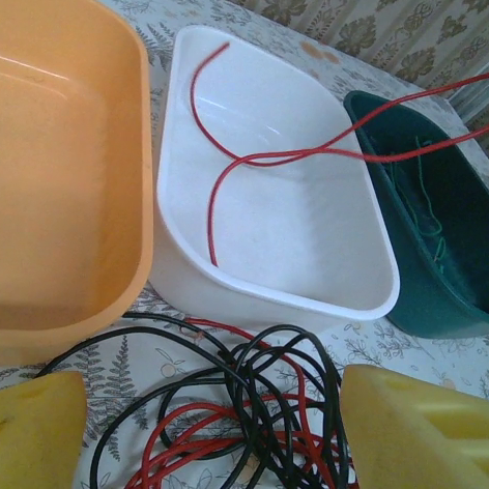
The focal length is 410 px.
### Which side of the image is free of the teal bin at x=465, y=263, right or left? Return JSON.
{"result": "left"}

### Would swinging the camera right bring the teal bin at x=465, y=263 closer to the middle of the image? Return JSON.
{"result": "yes"}

